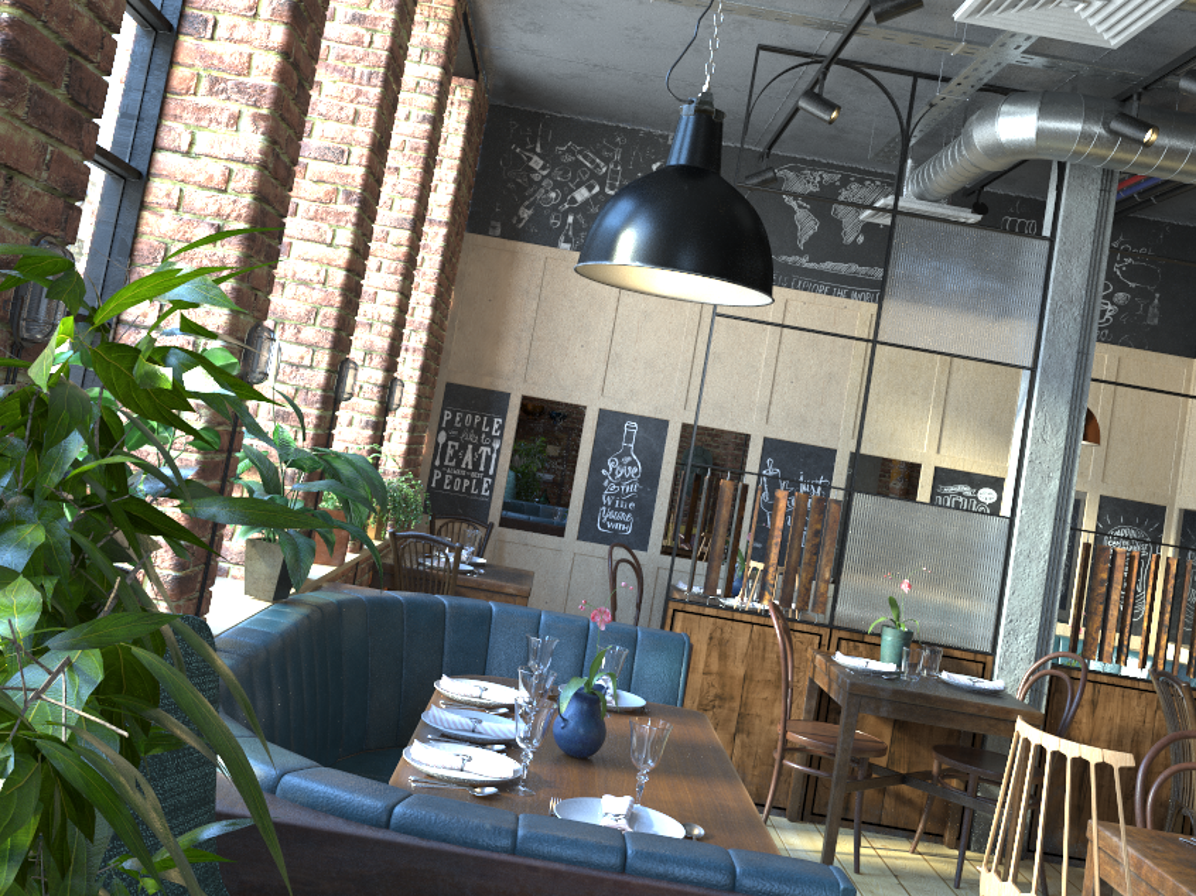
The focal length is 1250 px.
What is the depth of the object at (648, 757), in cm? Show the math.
Edge pixels: (639, 718), (639, 803)
Real size ≈ 18.4 cm
Apparent size = 803 - 718 = 85 px
Distance from the camera = focal length · real size / apparent size = 1250 · 18.4 / 85 = 270.6 cm
